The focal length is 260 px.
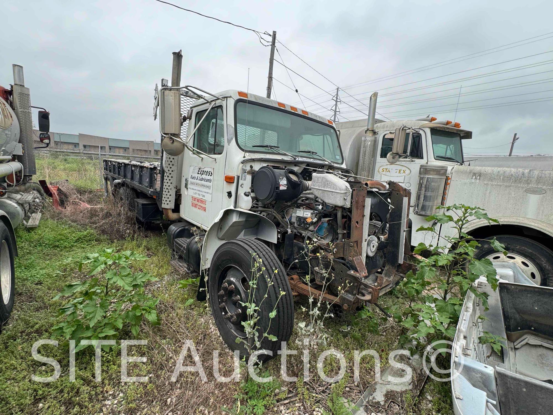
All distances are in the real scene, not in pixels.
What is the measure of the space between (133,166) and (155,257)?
2.30m

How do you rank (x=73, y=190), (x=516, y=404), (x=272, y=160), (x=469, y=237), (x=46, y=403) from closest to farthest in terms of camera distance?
1. (x=516, y=404)
2. (x=46, y=403)
3. (x=469, y=237)
4. (x=272, y=160)
5. (x=73, y=190)

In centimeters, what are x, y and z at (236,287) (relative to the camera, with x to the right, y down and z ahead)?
(-36, 72, 236)

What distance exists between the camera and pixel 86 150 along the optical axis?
34.5 metres

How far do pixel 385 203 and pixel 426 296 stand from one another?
3.26 ft

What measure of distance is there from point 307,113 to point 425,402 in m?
3.38

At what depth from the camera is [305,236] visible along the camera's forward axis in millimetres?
2590

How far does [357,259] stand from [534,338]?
64.0 inches

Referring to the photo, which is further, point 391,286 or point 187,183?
point 187,183

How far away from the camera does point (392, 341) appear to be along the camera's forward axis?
2.75m

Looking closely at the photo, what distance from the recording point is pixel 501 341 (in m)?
2.18

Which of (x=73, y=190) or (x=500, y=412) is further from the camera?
(x=73, y=190)

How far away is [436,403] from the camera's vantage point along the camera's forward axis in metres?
2.06

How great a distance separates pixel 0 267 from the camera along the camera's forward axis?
2.65 metres

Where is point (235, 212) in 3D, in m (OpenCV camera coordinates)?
(-0.45, 0.06, 2.90)

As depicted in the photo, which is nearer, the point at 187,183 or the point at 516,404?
the point at 516,404

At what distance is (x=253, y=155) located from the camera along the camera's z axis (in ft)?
9.94

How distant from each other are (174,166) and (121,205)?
2.50 m

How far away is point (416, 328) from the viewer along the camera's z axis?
2365 mm

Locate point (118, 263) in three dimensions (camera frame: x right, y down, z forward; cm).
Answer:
(-151, 54, 251)

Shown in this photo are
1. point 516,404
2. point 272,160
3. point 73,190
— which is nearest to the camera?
point 516,404

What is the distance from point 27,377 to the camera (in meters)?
1.98

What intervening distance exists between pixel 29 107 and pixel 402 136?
6916 millimetres
